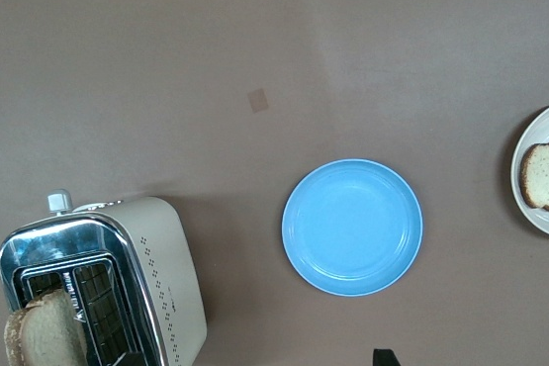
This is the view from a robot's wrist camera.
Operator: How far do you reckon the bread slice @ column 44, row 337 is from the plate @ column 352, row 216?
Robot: 400 millimetres
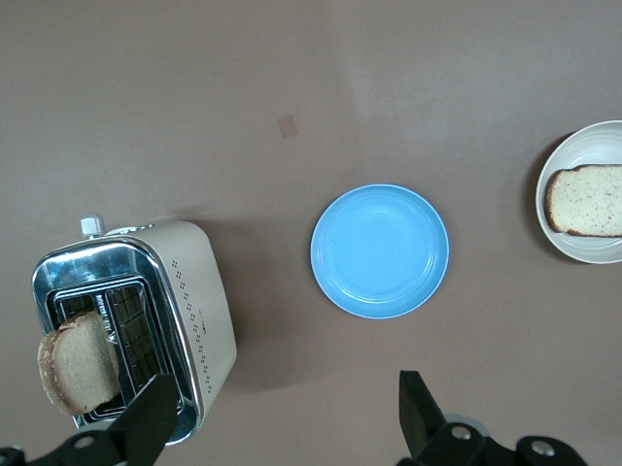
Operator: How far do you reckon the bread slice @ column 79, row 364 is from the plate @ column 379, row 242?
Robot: 399 millimetres
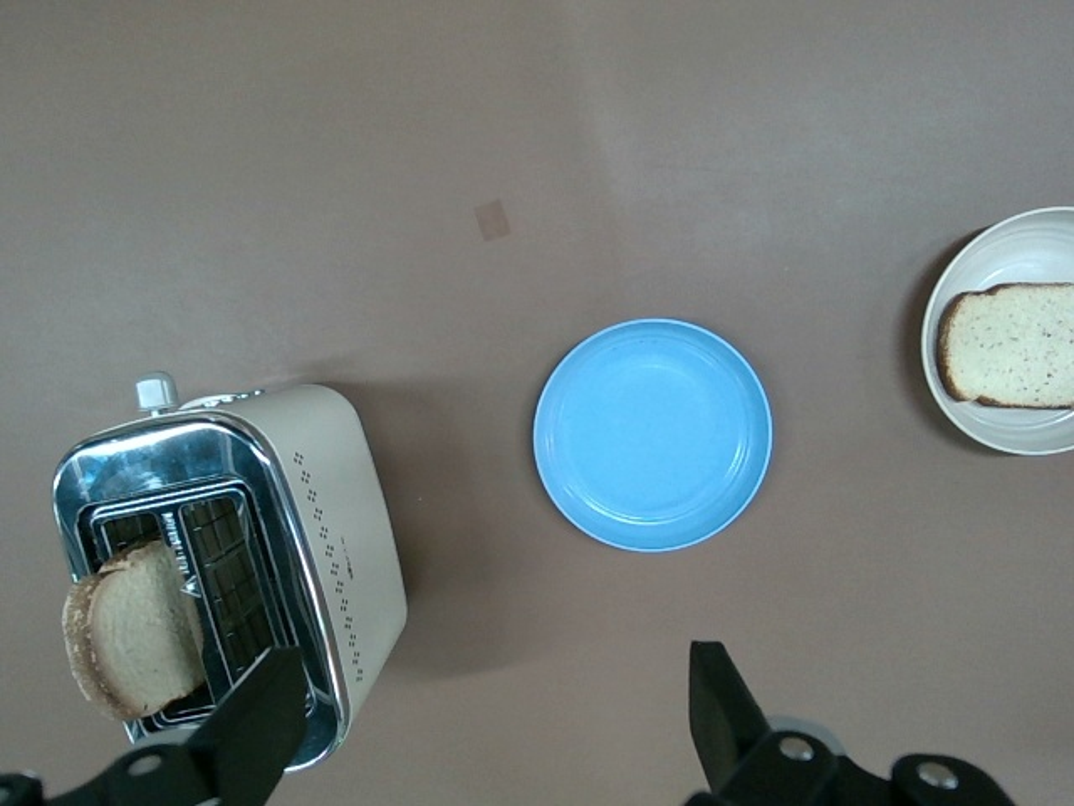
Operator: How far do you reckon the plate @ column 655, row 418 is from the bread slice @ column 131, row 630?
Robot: 401 millimetres
